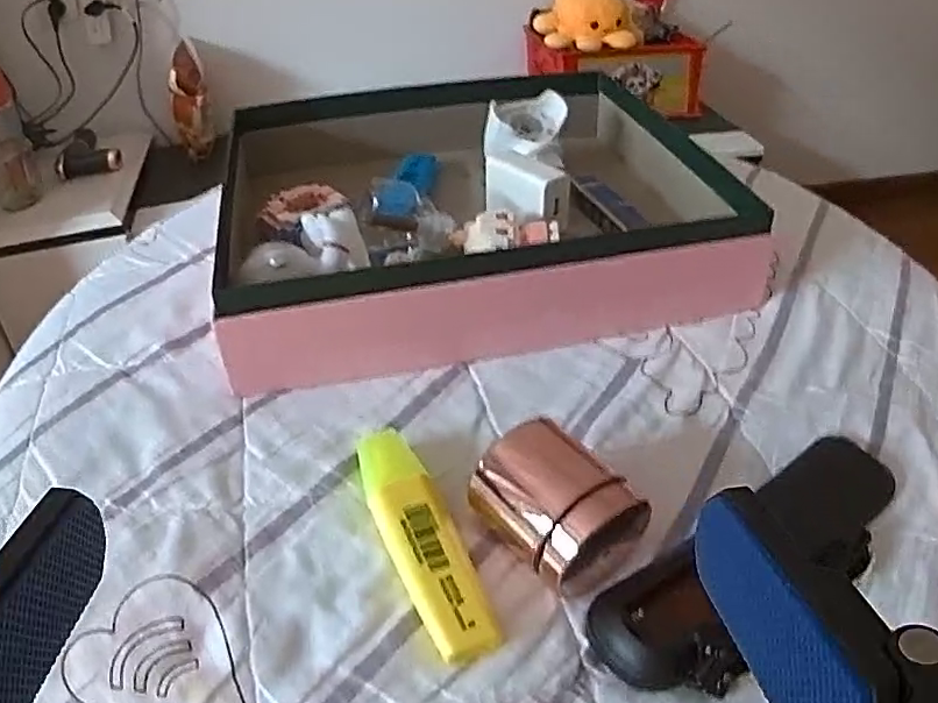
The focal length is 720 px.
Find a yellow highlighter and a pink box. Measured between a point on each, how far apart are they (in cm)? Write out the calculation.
Yellow highlighter: at (433, 565), depth ≈ 23.5 cm
Pink box: at (698, 260), depth ≈ 33.3 cm
Difference in the image plane ≈ 17.6 cm
Depth difference = 33.3 − 23.5 = 9.8 cm
Total distance = √(difference in the image plane² + depth difference²) = √(17.6² + 9.8²) = 20.1 cm
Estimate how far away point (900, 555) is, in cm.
21.5
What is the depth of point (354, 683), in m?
0.209
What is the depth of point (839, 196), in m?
1.824
